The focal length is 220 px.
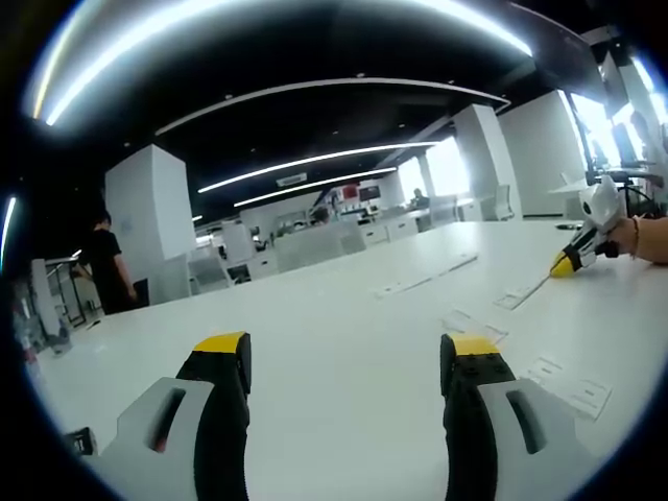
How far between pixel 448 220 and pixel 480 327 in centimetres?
267.8

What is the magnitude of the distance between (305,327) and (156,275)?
2477 mm

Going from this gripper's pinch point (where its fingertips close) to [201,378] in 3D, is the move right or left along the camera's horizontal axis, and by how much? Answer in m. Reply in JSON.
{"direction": "left", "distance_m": 0.051}

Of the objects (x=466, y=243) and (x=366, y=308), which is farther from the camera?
(x=466, y=243)

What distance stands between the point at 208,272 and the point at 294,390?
91.01 inches

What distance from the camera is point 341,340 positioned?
344 millimetres

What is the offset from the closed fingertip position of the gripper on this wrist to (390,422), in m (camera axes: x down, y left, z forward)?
(0.115, -0.048, 0.029)

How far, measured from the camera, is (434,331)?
28.7cm

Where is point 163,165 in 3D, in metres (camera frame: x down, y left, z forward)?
(-1.061, 2.401, 2.108)

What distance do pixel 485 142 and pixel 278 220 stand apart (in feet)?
14.90

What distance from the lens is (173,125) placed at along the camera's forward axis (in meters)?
1.92

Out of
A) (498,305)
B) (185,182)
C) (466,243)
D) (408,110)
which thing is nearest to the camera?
(498,305)

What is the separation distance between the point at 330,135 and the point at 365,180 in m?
1.46

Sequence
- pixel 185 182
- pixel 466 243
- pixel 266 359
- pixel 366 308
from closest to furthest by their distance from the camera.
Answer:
pixel 266 359 < pixel 366 308 < pixel 466 243 < pixel 185 182

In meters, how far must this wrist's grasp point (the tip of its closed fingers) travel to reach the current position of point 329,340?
0.26

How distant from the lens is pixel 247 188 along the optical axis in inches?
180.61

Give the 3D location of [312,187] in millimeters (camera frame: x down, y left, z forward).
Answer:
(-1300, 675, 4909)

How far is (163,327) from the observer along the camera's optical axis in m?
0.62

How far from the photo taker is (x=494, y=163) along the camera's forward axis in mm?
2996

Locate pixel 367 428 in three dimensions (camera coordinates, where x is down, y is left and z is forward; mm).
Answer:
(171, -24, 153)

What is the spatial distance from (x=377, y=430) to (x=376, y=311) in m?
0.28

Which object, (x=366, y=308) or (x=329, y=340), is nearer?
(x=329, y=340)

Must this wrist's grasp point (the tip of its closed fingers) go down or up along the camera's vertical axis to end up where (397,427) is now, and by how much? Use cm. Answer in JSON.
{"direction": "down", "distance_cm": 11.4}

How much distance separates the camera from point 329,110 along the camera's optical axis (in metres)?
2.94

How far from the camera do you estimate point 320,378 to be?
0.828 ft

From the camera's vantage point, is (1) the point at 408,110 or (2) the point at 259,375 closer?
(2) the point at 259,375

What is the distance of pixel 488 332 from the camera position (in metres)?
0.23
